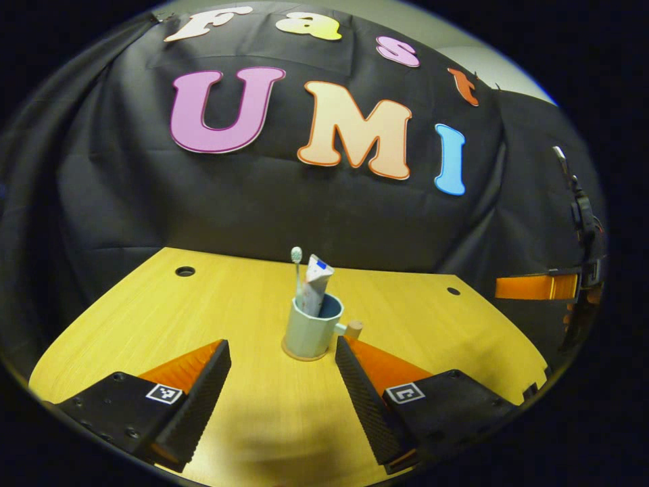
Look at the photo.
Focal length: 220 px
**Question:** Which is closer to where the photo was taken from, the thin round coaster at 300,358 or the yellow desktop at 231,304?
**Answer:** I'd say the thin round coaster.

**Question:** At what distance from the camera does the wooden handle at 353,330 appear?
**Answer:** The camera is 254 mm from the wooden handle at 353,330.

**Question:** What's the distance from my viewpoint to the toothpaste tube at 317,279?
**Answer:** Approximately 269 mm.

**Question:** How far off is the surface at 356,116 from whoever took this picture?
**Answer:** Maybe 504 mm.

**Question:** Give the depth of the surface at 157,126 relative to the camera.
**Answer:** 378 mm from the camera.

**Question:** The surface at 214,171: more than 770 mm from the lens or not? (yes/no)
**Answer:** no

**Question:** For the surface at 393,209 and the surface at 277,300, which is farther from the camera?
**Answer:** The farther one is the surface at 393,209.

